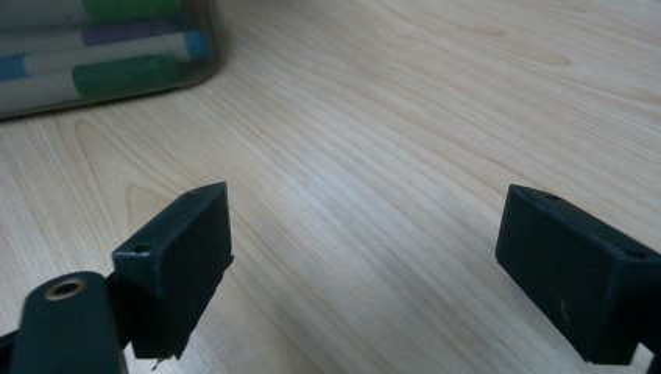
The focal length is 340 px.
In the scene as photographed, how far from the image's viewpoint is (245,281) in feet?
0.410

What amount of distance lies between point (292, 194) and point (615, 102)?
174 millimetres

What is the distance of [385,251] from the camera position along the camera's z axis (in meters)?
0.131

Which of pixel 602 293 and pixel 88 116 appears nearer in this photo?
pixel 602 293

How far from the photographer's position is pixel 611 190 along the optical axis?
144 mm

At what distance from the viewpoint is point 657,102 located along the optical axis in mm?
175

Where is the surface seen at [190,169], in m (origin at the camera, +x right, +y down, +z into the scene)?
(-0.064, -0.008, 0.156)

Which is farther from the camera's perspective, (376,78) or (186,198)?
(376,78)

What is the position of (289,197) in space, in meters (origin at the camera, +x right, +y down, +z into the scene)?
(-0.017, 0.005, 0.146)

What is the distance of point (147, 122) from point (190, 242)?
0.428ft

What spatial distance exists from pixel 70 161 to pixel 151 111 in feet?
0.145

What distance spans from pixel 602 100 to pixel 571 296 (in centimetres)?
15.9

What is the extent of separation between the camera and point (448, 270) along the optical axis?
4.95 inches

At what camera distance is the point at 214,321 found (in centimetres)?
11.7

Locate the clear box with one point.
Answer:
(100, 53)

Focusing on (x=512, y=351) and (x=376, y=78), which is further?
(x=376, y=78)

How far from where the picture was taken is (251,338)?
0.113 metres

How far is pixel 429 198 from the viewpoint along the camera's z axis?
144 mm
